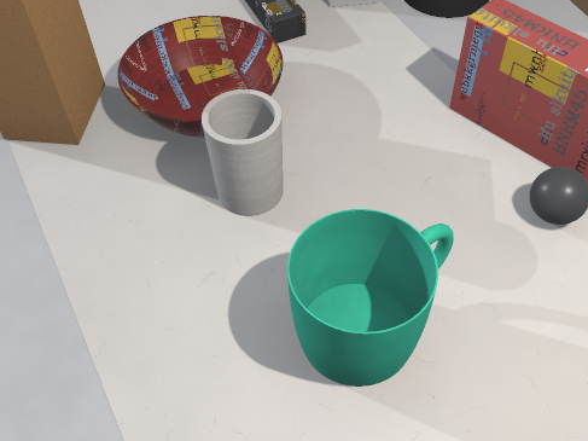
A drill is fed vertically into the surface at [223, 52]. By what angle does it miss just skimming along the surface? 36°.
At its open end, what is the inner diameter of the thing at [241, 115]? 0.047m.
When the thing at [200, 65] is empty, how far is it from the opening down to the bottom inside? 0.036m.
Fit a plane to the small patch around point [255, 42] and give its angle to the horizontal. 63°.
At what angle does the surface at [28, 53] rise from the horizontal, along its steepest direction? 90°.
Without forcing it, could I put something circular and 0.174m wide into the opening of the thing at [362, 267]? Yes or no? No.
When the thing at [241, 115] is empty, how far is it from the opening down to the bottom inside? 0.077m.
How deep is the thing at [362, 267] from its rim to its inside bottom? 0.075m.
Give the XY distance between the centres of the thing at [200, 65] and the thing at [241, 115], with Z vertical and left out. 0.115m.
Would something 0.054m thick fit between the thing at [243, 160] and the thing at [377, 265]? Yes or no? Yes.
